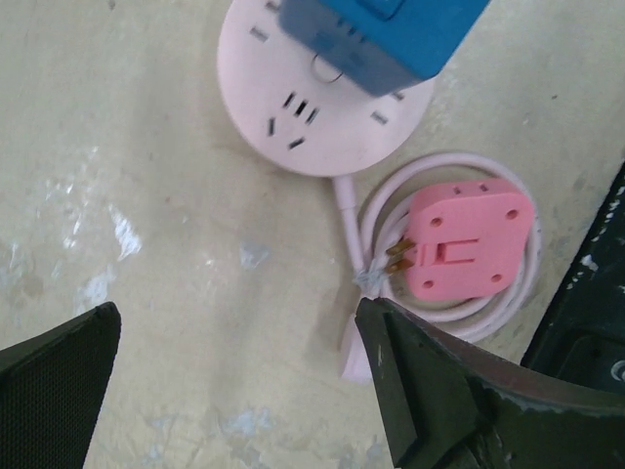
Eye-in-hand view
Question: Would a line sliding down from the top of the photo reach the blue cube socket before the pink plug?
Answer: yes

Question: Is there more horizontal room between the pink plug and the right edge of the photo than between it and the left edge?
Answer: no

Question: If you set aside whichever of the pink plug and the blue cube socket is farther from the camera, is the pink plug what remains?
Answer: no

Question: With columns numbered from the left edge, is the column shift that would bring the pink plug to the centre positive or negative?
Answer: negative

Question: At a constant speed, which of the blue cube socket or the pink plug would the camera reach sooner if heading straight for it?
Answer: the blue cube socket

